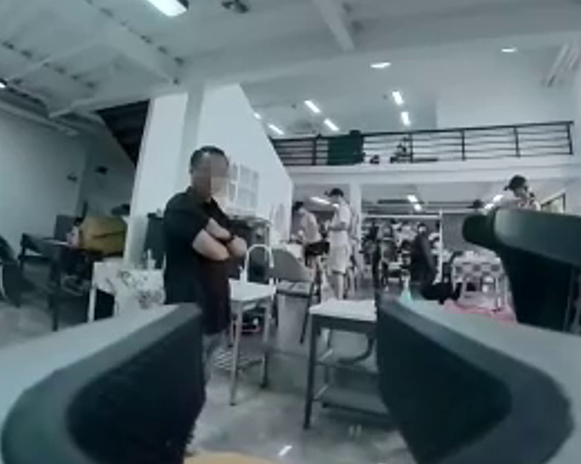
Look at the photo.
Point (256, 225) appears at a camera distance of 3.22 metres.
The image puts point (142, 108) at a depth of 4.03 metres.
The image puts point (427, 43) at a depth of 2.12 metres.
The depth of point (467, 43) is 2.03 metres.
